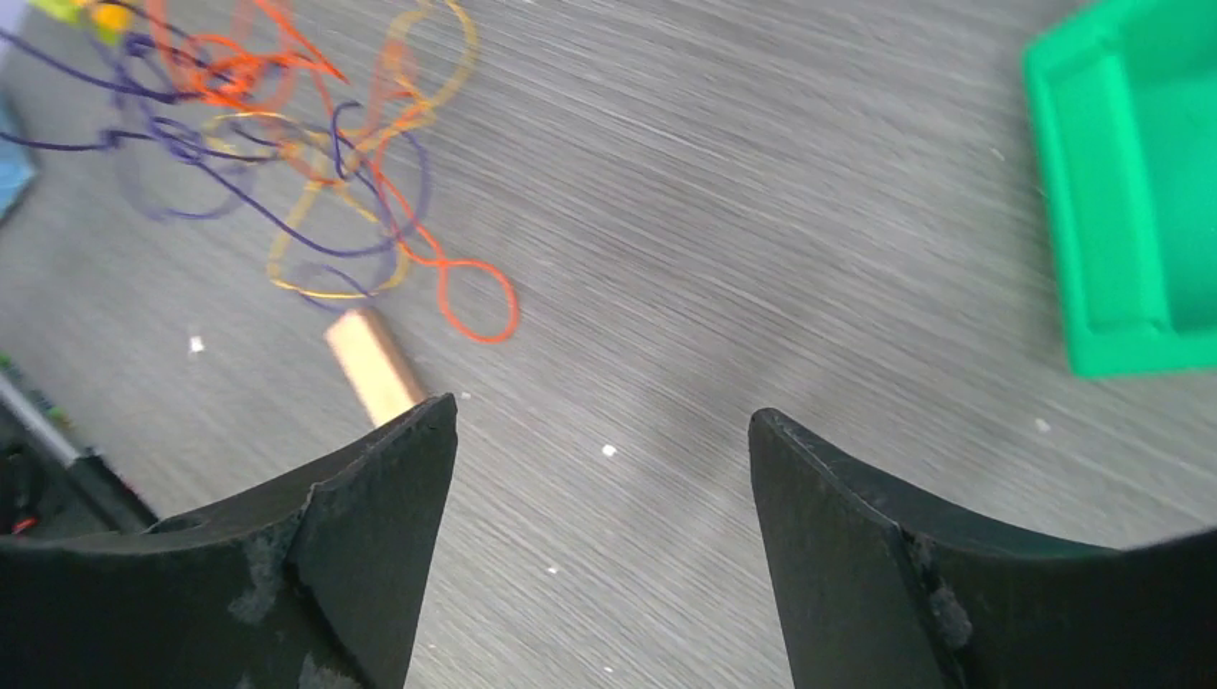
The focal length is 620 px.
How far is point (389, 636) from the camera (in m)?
0.108
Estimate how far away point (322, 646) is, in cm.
8.2
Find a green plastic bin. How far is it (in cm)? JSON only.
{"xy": [1121, 68], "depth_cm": 19.8}
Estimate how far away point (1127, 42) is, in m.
0.203
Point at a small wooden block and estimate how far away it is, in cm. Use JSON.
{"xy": [391, 394], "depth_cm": 31.3}
